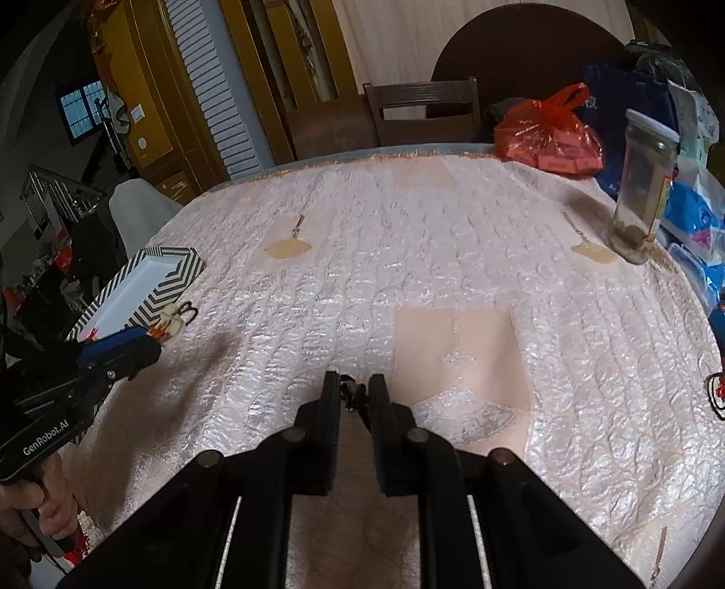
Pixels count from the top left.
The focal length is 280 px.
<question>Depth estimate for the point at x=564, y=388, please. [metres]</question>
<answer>0.148 m</answer>
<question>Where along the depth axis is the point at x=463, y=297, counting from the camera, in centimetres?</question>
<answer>22.6 cm</answer>
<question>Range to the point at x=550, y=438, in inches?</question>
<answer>5.1 in</answer>
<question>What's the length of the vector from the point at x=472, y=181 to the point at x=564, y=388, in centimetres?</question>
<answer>34.4 cm</answer>
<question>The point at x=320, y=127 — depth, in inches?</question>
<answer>35.8 in</answer>
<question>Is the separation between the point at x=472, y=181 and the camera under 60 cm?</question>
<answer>yes</answer>
